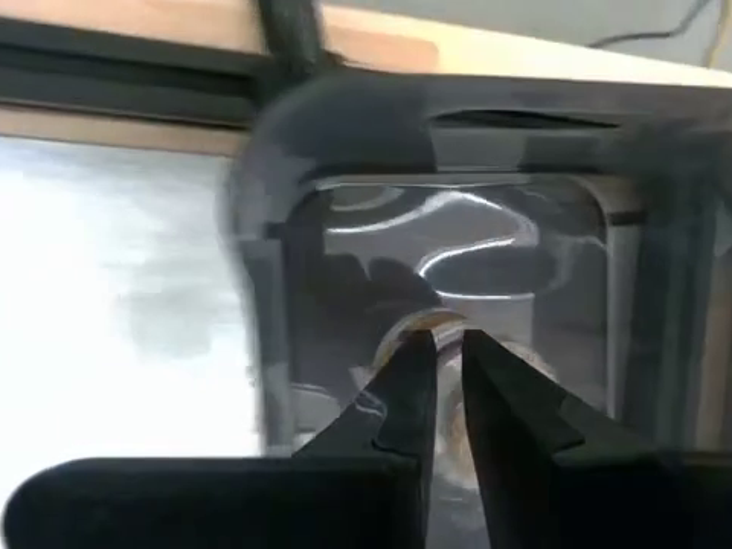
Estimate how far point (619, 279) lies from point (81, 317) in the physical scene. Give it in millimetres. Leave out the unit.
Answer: 188
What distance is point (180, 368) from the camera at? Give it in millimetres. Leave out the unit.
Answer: 165
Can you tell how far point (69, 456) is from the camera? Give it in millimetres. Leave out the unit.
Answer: 162
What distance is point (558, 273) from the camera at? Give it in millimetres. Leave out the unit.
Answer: 182
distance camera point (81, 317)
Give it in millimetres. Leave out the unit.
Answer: 160
